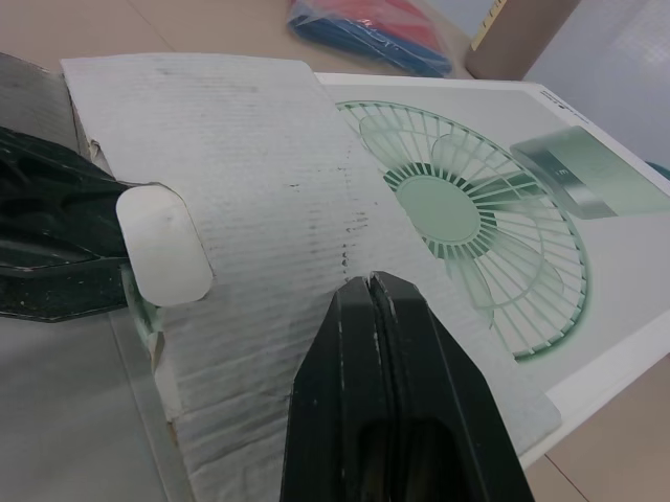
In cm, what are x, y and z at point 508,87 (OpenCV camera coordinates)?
(9.4, -9.2, 22.4)

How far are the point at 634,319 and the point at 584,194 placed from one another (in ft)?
0.20

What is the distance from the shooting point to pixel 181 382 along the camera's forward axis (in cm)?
8.0

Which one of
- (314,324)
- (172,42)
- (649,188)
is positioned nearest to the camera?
(314,324)

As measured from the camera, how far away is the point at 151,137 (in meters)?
0.11

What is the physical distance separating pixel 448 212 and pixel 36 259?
118 millimetres

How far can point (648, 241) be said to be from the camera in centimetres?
16.6

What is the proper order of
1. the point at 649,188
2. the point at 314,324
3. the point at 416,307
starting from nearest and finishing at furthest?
the point at 416,307
the point at 314,324
the point at 649,188

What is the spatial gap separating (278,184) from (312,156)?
1.9 centimetres

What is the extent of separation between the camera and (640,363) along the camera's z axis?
4.94 inches

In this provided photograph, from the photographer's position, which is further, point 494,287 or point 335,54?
point 335,54

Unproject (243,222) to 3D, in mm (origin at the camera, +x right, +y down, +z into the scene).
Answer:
(-23, -8, 102)

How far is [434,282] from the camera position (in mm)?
116

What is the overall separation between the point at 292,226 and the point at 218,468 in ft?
0.19

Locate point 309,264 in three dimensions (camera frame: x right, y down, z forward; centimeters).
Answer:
(-0.7, 0.3, 10.4)

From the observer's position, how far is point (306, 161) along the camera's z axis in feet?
0.41

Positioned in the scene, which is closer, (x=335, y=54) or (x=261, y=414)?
(x=261, y=414)

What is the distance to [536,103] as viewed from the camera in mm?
221

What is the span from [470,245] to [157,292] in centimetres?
9.7

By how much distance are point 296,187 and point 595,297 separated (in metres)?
0.11

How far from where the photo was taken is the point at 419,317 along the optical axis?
0.07m

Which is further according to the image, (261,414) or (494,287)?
(494,287)

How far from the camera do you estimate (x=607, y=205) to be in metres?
0.17
